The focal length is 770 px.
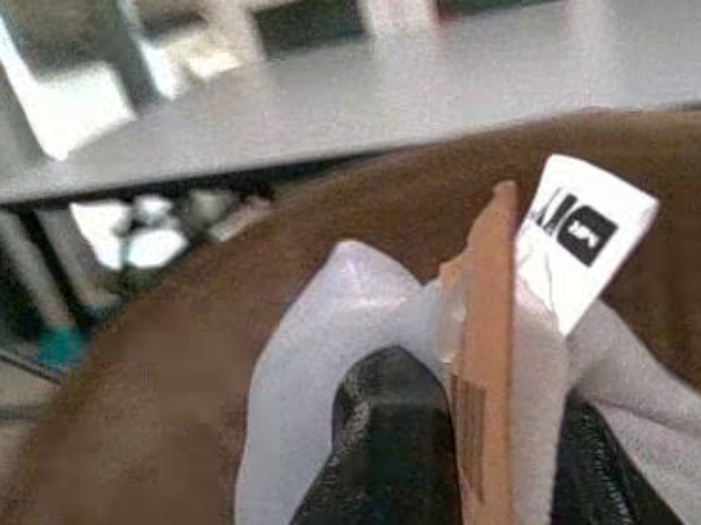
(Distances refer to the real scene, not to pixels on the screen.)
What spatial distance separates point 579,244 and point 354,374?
32 mm

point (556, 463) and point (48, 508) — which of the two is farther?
point (48, 508)

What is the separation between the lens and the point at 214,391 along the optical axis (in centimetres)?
59.4

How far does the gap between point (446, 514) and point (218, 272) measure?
587 millimetres

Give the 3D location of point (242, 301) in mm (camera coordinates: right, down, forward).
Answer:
(-86, 32, 621)

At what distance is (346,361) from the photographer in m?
0.110

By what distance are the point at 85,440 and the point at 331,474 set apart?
0.545 meters

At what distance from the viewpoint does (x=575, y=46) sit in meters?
0.870

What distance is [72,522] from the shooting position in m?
0.539

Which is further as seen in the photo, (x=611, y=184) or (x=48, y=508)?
(x=48, y=508)

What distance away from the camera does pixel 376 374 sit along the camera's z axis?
8.2 centimetres

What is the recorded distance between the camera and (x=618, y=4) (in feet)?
3.357

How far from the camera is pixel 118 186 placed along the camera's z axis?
896mm

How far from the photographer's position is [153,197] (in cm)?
88.1

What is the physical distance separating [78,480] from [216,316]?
158 millimetres

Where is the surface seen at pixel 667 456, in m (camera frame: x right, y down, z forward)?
(0.042, 0.026, 0.097)

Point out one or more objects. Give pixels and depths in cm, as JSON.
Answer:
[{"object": "white label", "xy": [588, 229], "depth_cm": 9.2}]

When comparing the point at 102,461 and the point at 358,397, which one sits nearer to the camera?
the point at 358,397
